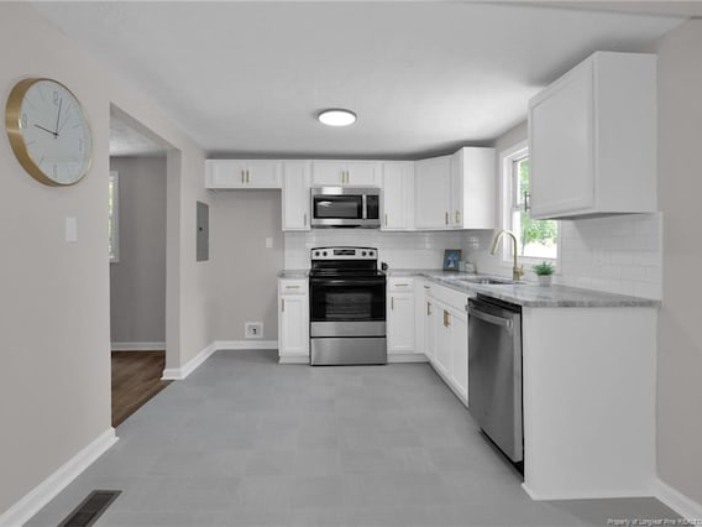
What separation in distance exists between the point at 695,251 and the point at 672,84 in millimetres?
803

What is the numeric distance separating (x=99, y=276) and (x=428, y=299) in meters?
2.80

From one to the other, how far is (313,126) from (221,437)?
250cm

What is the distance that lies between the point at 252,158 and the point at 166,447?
10.5ft

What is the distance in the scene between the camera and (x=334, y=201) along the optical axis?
4412mm

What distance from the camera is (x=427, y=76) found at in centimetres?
253

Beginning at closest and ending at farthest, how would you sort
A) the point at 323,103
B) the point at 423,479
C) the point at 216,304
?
1. the point at 423,479
2. the point at 323,103
3. the point at 216,304

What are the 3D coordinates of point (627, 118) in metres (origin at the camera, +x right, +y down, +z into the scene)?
(1.36, -0.72, 2.04)

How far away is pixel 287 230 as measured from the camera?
14.8 ft

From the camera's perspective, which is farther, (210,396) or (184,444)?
(210,396)

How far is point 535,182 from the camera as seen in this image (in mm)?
2528

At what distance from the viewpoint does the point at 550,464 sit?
6.42ft

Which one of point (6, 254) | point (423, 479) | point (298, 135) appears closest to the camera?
point (6, 254)

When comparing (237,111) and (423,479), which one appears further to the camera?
(237,111)

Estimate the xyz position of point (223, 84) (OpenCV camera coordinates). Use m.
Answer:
(-0.83, -1.15, 2.62)

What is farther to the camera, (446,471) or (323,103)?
(323,103)

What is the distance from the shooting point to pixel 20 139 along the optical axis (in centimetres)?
169

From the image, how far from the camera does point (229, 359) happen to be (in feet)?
14.2

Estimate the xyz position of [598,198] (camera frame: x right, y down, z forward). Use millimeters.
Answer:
(1214, -318, 2023)

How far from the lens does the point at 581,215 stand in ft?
7.59

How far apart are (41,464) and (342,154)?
365 cm

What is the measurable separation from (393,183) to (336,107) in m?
1.61

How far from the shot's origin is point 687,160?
1.87 metres
